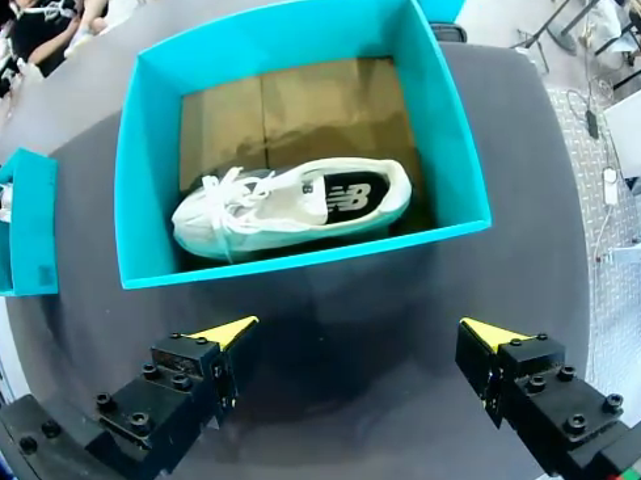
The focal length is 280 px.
What's the white shoe's width? Measure in millimetres.
roughly 76mm

Say the depth of the white shoe. Measure in millimetres.
roughly 262mm

